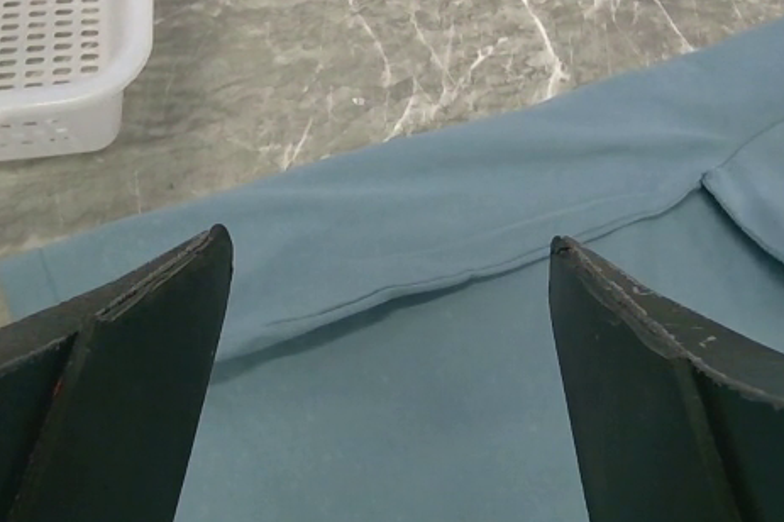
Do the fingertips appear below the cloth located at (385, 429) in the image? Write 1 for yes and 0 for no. 0
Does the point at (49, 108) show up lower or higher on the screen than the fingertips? higher
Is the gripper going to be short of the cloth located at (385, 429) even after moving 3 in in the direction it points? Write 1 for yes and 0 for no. 0
